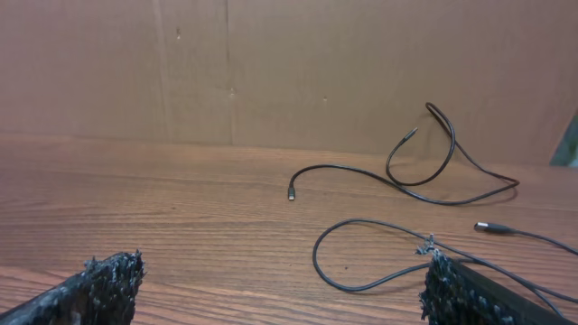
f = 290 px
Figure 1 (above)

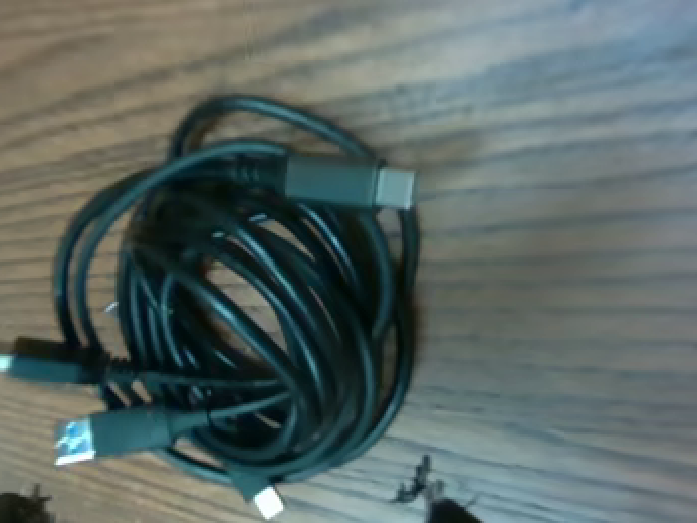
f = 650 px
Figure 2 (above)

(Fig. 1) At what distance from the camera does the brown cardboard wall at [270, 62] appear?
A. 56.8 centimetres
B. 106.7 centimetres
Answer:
A
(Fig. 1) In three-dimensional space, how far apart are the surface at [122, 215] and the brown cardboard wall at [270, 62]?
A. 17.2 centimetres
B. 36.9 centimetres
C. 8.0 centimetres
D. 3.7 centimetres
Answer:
B
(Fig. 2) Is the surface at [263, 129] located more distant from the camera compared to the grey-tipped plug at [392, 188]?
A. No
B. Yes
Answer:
B
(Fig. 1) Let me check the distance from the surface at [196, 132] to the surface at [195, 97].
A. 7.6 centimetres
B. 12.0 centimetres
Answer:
A
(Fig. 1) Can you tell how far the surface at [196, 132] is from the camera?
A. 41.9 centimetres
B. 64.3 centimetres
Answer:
B
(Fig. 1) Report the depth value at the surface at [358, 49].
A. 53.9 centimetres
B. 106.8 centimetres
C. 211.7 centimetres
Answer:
A
